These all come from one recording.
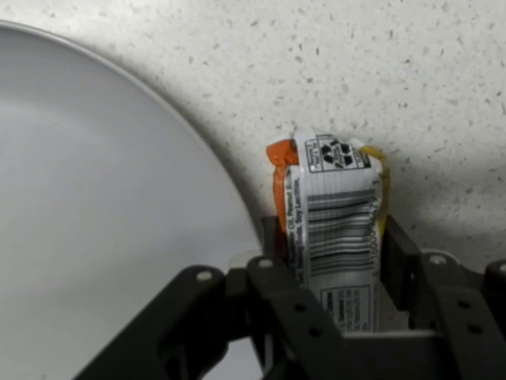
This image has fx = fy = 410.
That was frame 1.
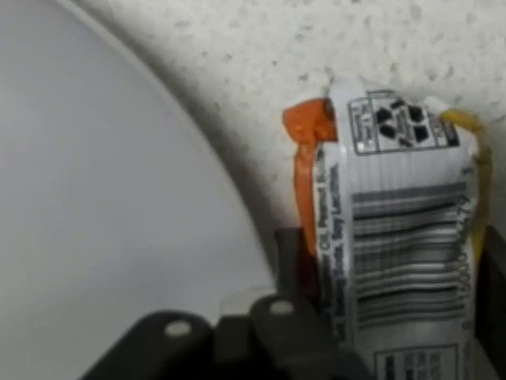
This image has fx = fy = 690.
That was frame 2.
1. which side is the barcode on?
right
